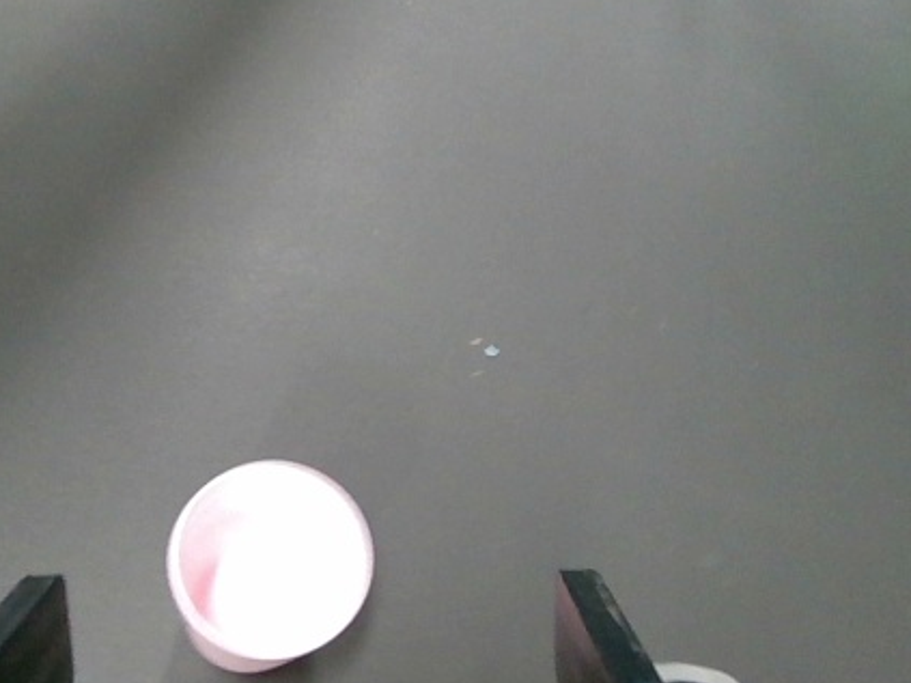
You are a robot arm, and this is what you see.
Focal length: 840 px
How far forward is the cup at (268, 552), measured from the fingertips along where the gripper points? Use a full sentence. To be level with the cup at (268, 552), the gripper must still advance 19.3 cm.
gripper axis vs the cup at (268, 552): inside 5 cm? no
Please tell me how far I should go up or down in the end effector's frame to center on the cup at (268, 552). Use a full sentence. In the gripper's own frame, the vertical correction needed to align with the cup at (268, 552) is 5.9 cm down.
